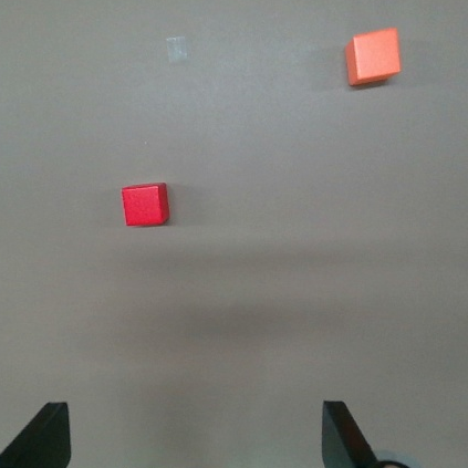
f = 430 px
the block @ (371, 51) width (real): 0.058 metres
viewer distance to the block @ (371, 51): 0.492 metres
